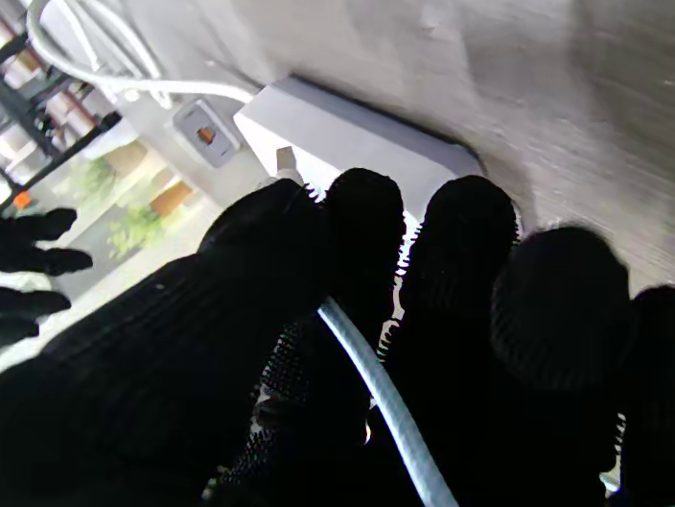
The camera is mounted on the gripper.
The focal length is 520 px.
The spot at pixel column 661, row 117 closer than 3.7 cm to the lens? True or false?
false
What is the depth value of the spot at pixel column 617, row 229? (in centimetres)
around 12.3 cm
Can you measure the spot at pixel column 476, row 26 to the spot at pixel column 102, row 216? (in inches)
around 35.5 in
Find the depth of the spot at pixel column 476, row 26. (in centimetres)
around 11.1 cm
